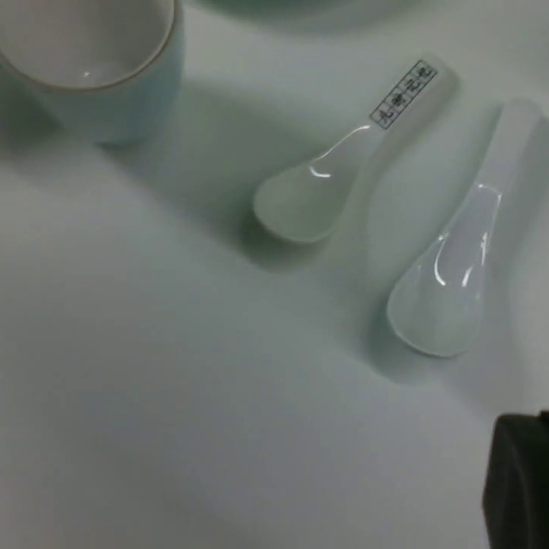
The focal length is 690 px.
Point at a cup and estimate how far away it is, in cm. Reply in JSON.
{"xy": [91, 52], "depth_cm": 34.0}
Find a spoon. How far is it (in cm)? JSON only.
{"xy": [301, 197], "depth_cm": 32.0}
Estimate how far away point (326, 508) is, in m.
0.292
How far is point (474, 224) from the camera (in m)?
0.326
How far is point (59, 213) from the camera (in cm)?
32.2
